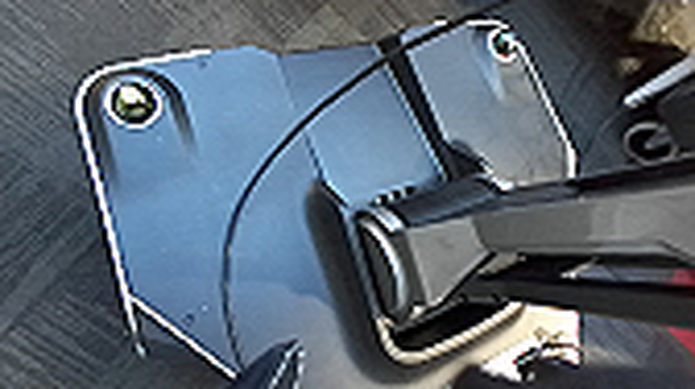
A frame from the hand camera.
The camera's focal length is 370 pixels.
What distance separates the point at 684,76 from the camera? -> About 103.7 cm from the camera.
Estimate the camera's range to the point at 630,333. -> Looks like 103.1 cm.
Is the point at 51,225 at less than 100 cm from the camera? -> yes
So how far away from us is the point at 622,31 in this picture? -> The point at 622,31 sits about 121.4 cm away.
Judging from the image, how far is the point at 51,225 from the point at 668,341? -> Just about 154.6 cm.
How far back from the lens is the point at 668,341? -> Somewhere near 107.8 cm.
